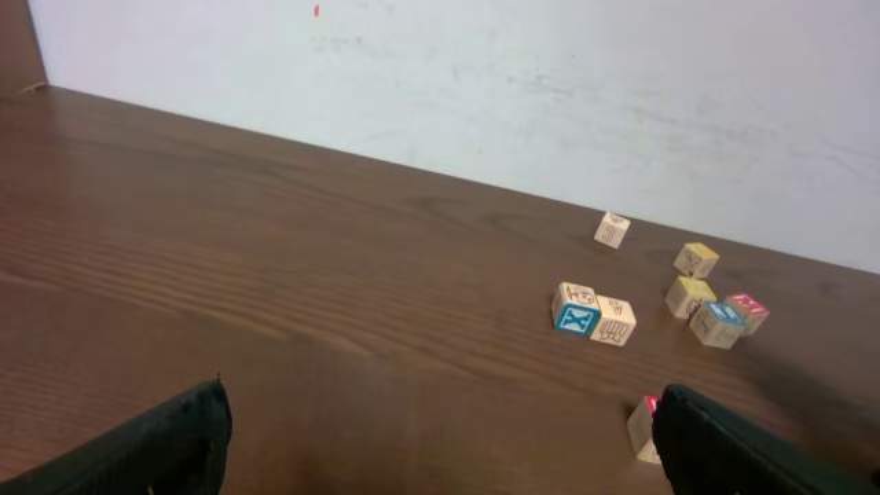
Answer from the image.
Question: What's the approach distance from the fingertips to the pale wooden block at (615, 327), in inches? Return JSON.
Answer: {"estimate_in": 9.3}

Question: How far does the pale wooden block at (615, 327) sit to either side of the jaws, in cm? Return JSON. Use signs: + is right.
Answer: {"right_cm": 14.4}

